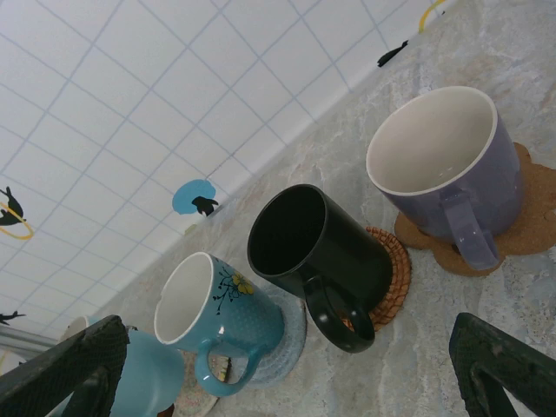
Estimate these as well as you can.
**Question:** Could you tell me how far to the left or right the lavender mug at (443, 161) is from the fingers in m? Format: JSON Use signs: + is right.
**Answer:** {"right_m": 0.129}

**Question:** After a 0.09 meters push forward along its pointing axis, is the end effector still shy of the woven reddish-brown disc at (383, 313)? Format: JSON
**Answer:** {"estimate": true}

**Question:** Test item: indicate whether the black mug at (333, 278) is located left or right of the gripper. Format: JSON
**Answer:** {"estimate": "right"}

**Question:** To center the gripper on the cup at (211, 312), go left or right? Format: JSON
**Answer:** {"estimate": "left"}

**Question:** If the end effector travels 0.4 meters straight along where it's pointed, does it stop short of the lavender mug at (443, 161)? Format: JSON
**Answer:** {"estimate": false}

